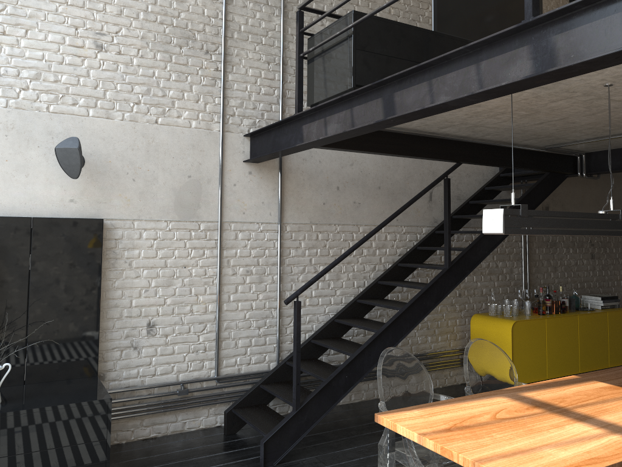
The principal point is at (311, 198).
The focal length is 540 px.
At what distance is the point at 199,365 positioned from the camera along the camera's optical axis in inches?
176

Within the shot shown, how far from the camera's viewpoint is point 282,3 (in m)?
5.02

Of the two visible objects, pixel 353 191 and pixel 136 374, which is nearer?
pixel 136 374

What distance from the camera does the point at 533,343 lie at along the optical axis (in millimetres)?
5578

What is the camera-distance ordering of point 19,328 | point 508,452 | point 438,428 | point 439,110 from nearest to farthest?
point 508,452, point 438,428, point 439,110, point 19,328

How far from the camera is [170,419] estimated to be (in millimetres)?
4334

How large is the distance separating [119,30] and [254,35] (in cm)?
120

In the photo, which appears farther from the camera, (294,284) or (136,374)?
(294,284)

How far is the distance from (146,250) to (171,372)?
101cm

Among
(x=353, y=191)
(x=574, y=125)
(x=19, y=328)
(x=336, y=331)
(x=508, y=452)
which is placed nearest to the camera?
(x=508, y=452)

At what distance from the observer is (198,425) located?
4445 millimetres

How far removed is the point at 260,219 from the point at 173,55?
1586 millimetres

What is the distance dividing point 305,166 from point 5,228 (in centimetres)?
253

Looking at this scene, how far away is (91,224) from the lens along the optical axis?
13.2 ft

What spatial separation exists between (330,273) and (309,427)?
1579mm

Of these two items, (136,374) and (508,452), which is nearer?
(508,452)

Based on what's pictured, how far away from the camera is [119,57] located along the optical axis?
4.29 m

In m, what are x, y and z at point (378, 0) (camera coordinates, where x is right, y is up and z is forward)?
(0.71, 2.08, 5.64)

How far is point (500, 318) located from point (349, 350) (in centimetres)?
212

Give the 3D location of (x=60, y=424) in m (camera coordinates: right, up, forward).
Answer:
(-1.55, -1.39, 3.32)

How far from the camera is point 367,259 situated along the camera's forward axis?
17.7 ft

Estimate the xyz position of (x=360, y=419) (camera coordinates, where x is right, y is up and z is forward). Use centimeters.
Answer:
(44, -195, 473)

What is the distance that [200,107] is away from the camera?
4605mm
